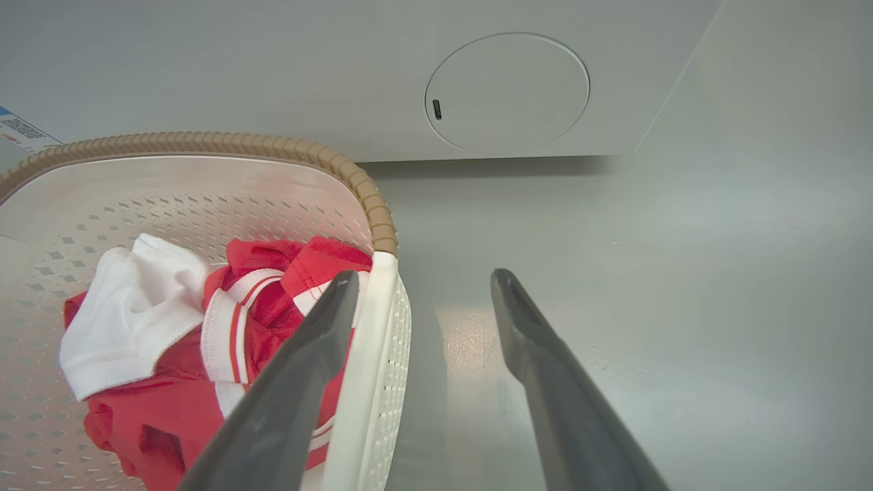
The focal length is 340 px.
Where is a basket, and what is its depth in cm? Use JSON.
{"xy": [198, 188], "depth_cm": 23.6}
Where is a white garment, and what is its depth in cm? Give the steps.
Pixel: (140, 311)
Endpoints: (104, 388), (173, 244)
Apparent span = sqrt((173 - 104)^2 + (388 - 244)^2) = 160 px
Physical span ≈ 9.5 cm
Distance from the camera = focal length * physical span / apparent span = 340 * 9.5 / 160 = 20.2 cm
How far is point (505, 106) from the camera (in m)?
0.226
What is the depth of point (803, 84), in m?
0.304
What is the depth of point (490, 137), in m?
0.254
